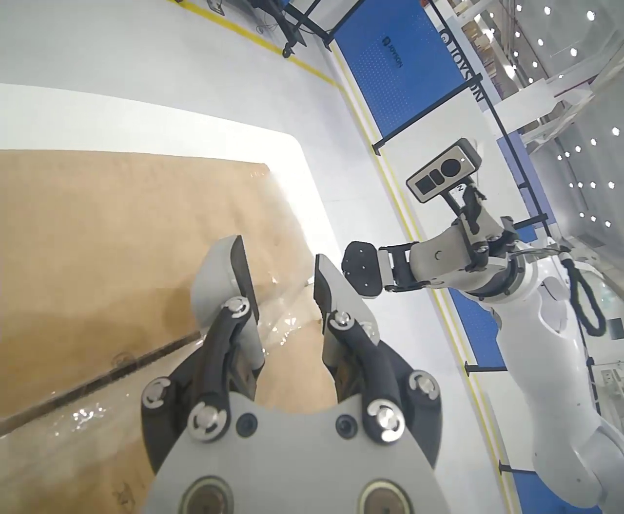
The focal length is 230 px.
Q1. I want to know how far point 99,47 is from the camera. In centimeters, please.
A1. That's 92.4 centimeters.

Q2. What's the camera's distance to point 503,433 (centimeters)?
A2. Somewhere near 251.7 centimeters.

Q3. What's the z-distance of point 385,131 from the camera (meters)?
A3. Estimated at 2.594 meters.

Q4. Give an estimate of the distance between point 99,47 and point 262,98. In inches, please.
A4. ~37.8 inches

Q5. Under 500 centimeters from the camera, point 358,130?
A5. yes

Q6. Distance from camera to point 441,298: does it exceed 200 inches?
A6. no

